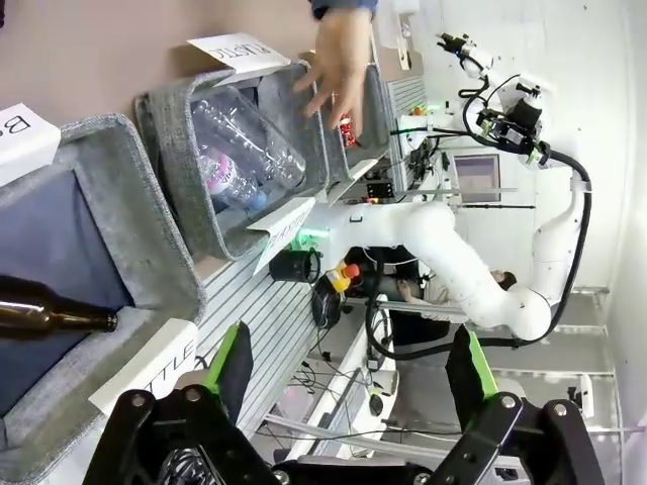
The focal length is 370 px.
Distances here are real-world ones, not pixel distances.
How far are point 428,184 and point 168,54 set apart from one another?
7.169 feet

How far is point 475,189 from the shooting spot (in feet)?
8.451

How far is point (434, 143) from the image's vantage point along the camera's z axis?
2.489 m

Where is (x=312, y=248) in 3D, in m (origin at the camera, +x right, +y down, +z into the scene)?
(-0.028, 0.001, 0.967)

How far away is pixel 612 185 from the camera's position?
2.615 m

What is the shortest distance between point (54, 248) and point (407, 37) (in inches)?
95.66

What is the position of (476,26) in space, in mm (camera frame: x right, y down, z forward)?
(1316, -1902, 2560)

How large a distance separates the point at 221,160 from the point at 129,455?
0.436 m

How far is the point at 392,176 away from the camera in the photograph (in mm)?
1985

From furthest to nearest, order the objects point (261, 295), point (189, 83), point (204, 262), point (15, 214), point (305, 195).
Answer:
1. point (261, 295)
2. point (305, 195)
3. point (204, 262)
4. point (189, 83)
5. point (15, 214)

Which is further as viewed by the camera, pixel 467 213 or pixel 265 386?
pixel 467 213

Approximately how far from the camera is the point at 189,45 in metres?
0.438

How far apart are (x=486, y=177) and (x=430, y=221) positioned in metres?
1.951

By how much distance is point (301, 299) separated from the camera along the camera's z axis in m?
1.015

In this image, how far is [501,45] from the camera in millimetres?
2548

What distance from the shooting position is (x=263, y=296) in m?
0.856

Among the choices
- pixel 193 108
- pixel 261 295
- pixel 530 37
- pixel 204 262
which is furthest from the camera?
pixel 530 37

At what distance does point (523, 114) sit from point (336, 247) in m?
0.566

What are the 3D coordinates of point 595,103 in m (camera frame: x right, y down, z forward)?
(2.362, -1.252, 2.374)

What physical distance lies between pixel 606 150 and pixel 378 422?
119.20 inches

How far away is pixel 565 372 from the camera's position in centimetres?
281.8

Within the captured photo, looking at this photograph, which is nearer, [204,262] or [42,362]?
[42,362]

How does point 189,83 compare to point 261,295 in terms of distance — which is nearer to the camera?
point 189,83
